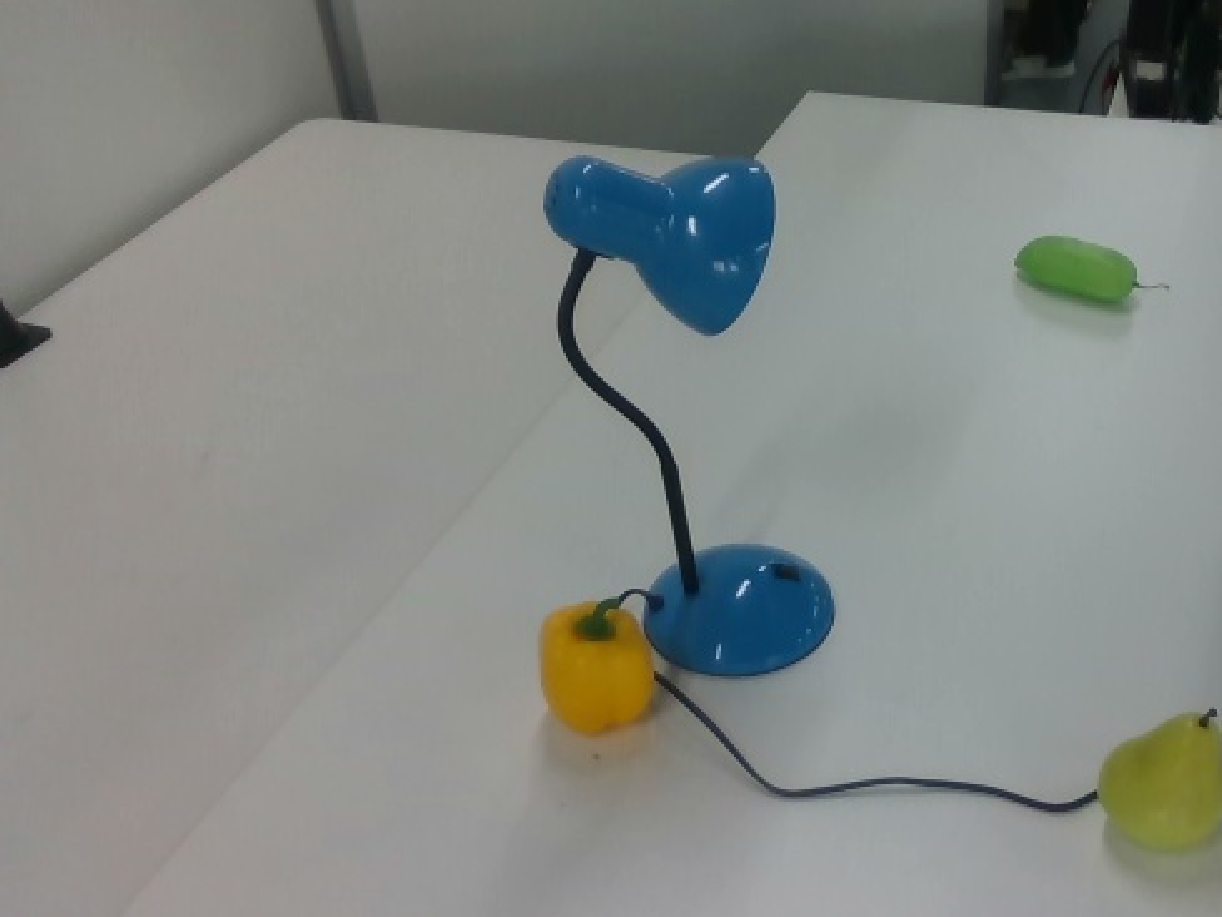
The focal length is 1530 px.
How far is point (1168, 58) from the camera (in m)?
0.970
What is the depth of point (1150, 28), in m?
0.981
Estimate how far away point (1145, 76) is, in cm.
98.3
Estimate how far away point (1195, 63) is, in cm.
106.2
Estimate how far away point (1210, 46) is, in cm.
105.1
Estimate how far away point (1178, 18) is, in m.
0.969
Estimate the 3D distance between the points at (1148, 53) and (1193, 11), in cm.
4.4
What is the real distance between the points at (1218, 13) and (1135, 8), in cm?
11.4
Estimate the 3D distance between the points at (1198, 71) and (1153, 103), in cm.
10.0
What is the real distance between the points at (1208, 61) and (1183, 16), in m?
0.098
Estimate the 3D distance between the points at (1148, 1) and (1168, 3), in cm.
1.3
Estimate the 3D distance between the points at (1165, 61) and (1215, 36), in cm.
9.7
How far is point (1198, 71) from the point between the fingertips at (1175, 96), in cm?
4.4
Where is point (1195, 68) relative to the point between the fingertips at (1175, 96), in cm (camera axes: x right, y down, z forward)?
2.1, -2.7, 2.8
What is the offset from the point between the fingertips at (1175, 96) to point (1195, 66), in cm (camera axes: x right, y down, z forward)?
2.1, -2.8, 2.7
